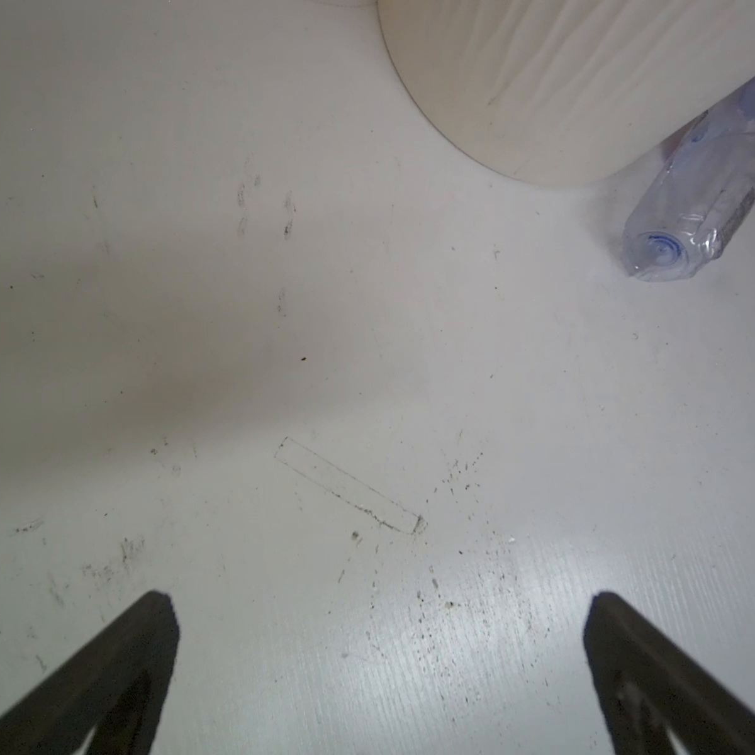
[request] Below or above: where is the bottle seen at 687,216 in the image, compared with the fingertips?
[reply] Above.
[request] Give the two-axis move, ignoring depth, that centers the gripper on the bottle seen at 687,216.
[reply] Right: 6.7 inches / up: 2.2 inches.
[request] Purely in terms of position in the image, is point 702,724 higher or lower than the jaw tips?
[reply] Lower.
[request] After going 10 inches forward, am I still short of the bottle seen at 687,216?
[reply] No.
